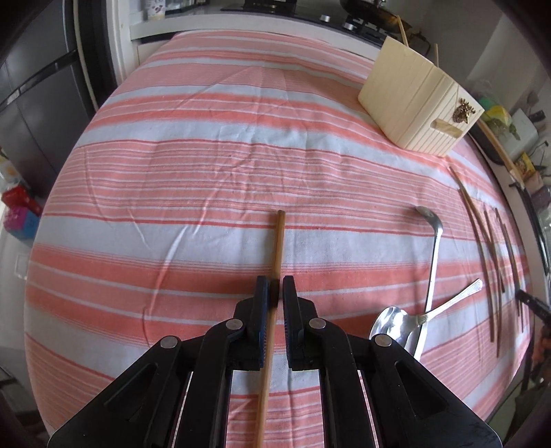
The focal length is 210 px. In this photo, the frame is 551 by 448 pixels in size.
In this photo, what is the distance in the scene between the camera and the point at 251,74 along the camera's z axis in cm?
23.9

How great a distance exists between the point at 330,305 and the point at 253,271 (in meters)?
0.055

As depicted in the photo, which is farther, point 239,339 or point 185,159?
point 185,159

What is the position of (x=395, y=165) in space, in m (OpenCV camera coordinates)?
(0.140, -0.073, 0.210)

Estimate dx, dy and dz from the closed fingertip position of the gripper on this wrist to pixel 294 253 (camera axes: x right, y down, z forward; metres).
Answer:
(0.014, -0.018, 0.010)

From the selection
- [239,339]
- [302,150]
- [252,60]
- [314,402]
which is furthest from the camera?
[252,60]

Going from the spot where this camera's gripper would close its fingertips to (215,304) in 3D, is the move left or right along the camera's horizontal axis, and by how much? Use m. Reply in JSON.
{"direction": "left", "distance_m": 0.034}

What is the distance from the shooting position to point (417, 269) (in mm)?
154

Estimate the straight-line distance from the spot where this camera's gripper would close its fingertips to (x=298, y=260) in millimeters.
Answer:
23

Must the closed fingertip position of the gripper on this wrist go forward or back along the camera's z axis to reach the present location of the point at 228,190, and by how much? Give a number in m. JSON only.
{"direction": "forward", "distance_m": 0.021}

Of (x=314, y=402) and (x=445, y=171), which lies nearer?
(x=314, y=402)

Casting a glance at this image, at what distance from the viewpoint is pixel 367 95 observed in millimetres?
246

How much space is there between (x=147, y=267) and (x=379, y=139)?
10.85 inches

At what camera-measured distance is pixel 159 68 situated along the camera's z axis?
0.226 meters

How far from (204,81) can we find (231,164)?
15.6 centimetres

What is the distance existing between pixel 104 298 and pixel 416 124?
1.132ft

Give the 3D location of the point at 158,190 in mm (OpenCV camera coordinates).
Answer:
(-86, -28, 140)

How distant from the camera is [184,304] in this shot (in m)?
0.112

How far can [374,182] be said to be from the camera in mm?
187

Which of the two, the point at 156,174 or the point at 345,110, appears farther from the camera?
the point at 345,110

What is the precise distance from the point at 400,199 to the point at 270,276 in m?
0.153

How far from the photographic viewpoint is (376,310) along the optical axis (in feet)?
0.434

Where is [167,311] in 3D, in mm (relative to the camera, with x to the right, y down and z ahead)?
(-63, 49, 108)

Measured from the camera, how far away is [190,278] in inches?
4.72

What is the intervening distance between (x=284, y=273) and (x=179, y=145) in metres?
0.137

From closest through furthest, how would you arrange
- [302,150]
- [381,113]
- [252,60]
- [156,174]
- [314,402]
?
[314,402], [156,174], [302,150], [381,113], [252,60]

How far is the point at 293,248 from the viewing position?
14.2 centimetres
